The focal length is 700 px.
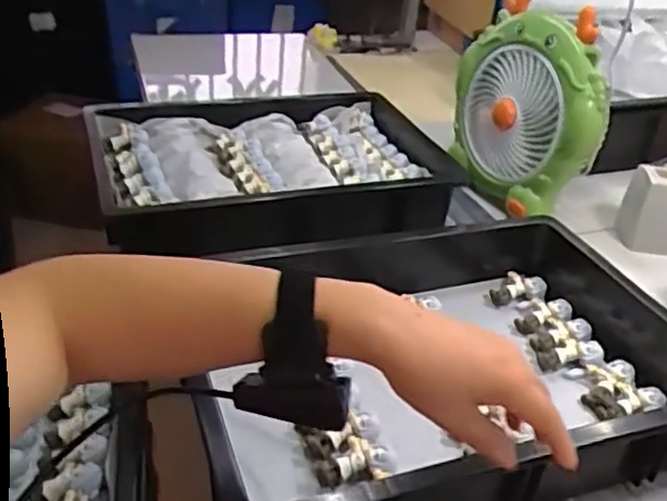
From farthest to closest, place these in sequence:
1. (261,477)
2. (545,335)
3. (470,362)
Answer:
(545,335), (261,477), (470,362)

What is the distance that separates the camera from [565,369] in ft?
2.237

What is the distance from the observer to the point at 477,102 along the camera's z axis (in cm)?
108.3

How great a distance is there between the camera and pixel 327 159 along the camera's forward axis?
1.054m

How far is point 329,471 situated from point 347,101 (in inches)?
30.11

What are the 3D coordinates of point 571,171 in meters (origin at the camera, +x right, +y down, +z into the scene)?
(0.318, -0.106, 0.937)

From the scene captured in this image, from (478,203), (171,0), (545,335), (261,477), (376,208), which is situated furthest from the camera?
(171,0)

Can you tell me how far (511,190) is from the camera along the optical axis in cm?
98.6

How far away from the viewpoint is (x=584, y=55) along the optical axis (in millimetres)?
889

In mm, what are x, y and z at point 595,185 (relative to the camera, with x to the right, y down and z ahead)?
(407, -101, 1088)

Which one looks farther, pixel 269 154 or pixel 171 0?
pixel 171 0

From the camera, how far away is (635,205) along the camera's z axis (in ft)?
3.035

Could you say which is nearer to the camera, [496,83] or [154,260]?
[154,260]

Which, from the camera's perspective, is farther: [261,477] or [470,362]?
[261,477]

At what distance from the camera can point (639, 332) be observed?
708mm

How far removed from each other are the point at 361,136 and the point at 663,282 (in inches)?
20.09

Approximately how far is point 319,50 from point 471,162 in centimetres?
103.9

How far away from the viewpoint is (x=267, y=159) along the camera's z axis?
1.015 metres

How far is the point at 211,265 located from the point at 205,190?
0.513 metres

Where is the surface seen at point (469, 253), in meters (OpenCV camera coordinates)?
(0.163, 0.003, 0.840)

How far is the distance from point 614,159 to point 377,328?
877mm

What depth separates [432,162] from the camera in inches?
39.74

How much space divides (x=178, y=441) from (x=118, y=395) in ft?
1.634
